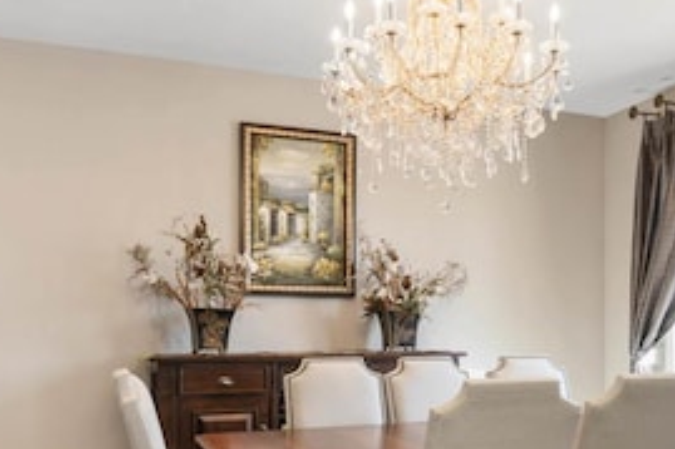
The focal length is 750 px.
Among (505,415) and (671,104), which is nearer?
(505,415)

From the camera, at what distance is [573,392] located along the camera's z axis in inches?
203

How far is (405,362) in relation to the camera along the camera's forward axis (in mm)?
3658

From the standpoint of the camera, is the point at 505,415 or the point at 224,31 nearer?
the point at 505,415

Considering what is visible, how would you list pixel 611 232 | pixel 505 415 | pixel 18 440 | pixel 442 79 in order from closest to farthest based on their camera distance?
pixel 505 415 → pixel 442 79 → pixel 18 440 → pixel 611 232

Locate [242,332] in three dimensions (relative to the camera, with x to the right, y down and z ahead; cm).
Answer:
(-57, 67, 458)

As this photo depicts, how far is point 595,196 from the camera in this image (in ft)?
18.0

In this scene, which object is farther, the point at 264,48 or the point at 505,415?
the point at 264,48

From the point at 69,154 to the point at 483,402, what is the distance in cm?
332

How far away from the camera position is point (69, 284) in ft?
14.4

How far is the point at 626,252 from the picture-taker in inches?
206

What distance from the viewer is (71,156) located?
4.49 m

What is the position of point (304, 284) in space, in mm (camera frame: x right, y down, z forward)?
(-191, 394, 4706)

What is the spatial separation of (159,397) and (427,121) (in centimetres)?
212

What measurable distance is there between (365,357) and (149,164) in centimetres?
170

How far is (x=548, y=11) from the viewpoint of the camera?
3.79m

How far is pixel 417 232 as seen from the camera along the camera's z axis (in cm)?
501

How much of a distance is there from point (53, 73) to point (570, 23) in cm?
284

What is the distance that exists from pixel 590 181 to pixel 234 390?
307 centimetres

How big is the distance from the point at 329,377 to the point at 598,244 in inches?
114

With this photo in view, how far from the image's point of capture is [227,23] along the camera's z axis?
13.5 ft

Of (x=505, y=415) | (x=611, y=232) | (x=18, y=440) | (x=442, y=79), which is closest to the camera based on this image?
(x=505, y=415)

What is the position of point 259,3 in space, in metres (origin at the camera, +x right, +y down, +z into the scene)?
(-0.36, -1.03, 3.84)
